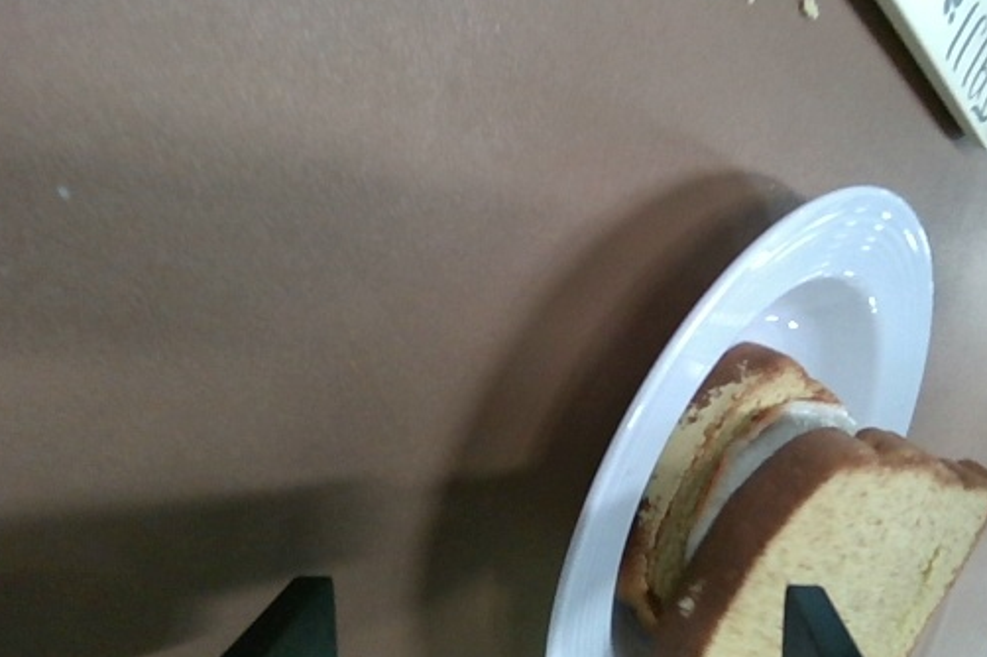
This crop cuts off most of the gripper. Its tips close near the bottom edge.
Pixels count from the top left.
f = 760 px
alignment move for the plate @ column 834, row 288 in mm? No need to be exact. The move is 88 mm to the right and 70 mm up.
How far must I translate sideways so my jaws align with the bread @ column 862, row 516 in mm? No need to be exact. Roughly 86 mm to the right for the bread @ column 862, row 516.
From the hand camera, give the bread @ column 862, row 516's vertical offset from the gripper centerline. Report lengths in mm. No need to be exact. Shift 3 mm up to line up.
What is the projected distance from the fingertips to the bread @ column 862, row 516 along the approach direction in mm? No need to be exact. I'd say 64 mm.
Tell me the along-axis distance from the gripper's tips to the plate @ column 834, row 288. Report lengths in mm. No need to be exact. The plate @ column 834, row 288 is 103 mm ahead.
